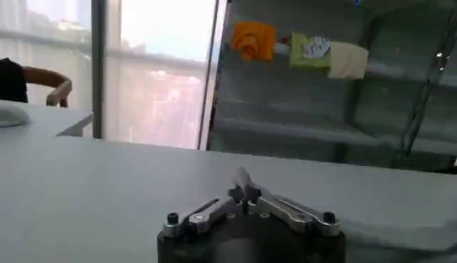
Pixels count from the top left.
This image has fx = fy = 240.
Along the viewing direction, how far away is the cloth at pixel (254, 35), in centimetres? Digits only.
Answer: 97.0
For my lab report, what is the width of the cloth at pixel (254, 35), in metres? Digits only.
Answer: 0.174
